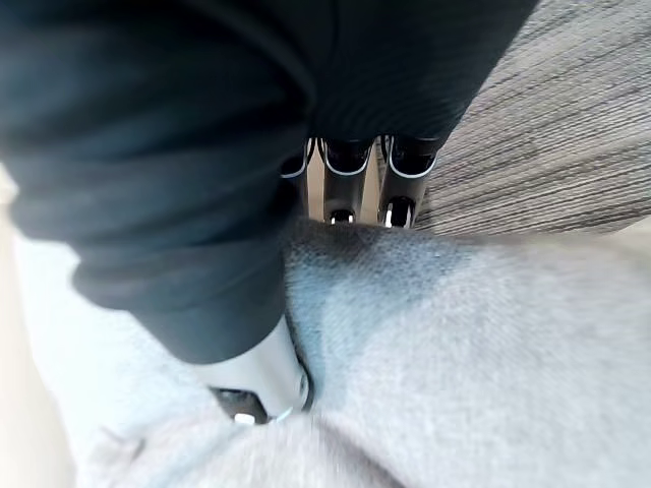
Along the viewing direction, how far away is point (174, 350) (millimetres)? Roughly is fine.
Approx. 67 mm
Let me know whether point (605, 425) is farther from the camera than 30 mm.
Yes
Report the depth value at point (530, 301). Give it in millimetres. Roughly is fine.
Approx. 81 mm
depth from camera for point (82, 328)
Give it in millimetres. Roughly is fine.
Approx. 107 mm
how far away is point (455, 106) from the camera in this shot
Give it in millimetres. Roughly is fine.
Approx. 82 mm
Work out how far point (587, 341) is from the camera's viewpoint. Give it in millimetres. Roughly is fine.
Approx. 73 mm
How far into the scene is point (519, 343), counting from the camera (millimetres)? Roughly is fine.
Approx. 78 mm
